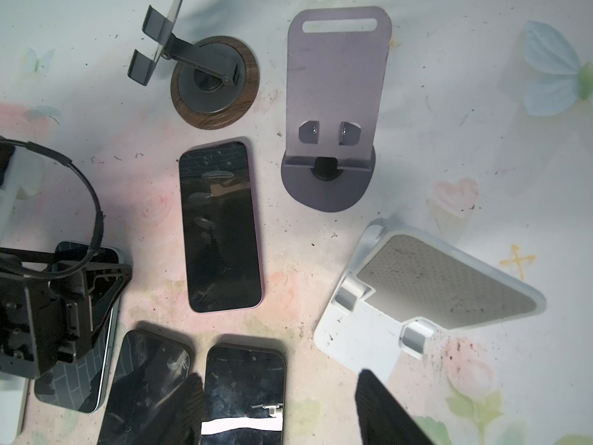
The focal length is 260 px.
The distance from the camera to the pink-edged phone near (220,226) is 23.9 centimeters.
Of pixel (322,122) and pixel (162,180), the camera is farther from pixel (162,180).
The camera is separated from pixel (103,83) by 28.8 centimeters.
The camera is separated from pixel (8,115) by 29.3 centimeters.
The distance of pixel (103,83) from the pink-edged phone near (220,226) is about 21.8 centimeters.
